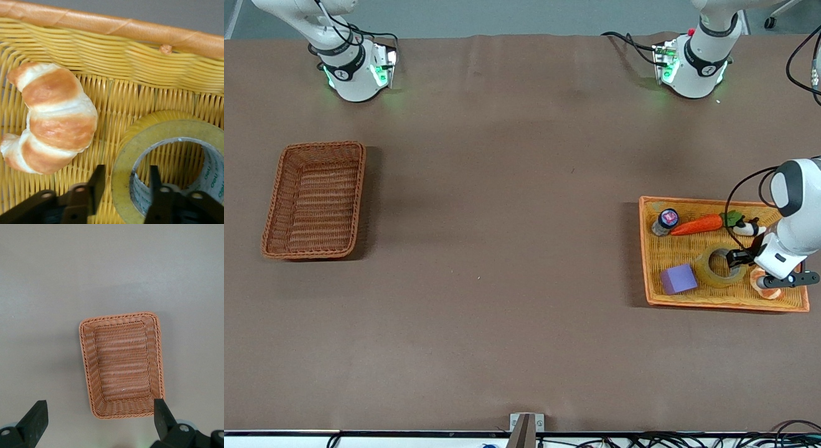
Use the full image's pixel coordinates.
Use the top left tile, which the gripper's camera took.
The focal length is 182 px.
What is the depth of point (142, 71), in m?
0.160
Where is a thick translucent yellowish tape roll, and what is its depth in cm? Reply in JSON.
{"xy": [181, 161], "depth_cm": 19.7}
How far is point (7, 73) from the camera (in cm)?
15.7
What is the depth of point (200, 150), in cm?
19.6
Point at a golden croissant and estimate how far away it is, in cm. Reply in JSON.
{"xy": [50, 116], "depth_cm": 13.8}
